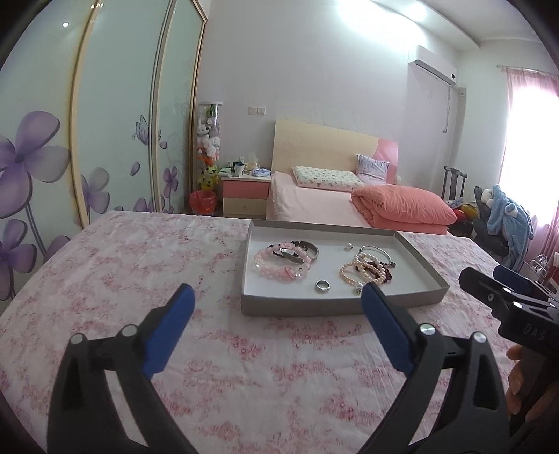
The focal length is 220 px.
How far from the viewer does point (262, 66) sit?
1776 millimetres

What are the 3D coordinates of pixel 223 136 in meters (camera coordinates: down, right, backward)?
(-0.975, -0.580, -2.078)

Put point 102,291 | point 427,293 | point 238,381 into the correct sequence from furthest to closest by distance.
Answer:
point 427,293 > point 102,291 > point 238,381

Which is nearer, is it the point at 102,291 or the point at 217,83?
the point at 102,291

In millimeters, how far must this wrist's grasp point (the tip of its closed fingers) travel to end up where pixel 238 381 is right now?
123

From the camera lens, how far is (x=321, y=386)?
166 mm

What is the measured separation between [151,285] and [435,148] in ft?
10.97

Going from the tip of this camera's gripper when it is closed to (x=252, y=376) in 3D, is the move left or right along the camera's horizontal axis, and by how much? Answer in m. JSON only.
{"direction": "left", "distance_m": 0.026}

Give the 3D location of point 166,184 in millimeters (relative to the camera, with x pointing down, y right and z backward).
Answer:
(-359, -929, -1591)

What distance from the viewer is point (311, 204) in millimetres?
1530

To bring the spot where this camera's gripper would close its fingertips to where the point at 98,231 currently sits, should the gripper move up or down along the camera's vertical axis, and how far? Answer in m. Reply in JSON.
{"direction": "up", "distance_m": 0.028}

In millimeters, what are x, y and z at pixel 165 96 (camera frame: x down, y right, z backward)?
(-1005, -865, -1246)

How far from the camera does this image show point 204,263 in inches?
12.90

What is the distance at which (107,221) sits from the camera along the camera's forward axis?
1.312 feet

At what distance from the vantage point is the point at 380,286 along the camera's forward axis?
1.024 feet

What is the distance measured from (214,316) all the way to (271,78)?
7.608 feet

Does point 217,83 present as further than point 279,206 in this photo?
Yes

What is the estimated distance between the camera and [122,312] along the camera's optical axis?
0.20 meters

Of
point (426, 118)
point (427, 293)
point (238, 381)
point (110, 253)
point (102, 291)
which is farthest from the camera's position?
point (426, 118)

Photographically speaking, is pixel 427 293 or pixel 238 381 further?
pixel 427 293

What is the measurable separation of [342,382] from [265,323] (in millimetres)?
114

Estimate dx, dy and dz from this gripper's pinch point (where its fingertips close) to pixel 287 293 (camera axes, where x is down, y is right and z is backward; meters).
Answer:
(0.056, 0.012, -0.156)

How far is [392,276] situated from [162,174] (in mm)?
1688

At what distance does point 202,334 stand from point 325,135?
2.27 metres

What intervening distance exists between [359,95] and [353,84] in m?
0.14

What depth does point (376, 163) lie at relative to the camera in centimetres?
214.0

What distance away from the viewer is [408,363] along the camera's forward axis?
2.22 inches
